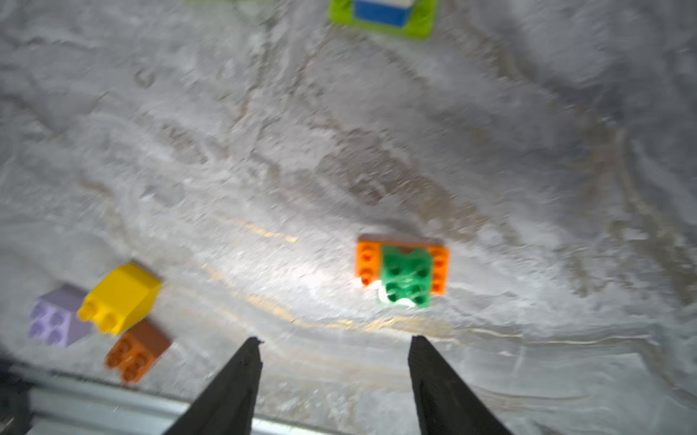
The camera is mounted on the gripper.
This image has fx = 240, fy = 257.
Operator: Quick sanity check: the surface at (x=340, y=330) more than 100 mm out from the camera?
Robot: yes
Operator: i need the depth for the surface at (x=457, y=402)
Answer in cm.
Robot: About 6.3 cm.
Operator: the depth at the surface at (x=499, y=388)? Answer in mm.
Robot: Roughly 189 mm from the viewpoint.
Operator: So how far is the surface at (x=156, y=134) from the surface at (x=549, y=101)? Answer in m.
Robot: My estimate is 0.273 m.
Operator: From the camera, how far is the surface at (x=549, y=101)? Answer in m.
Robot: About 0.157 m from the camera.
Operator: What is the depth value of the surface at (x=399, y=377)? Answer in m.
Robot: I'd say 0.196 m.
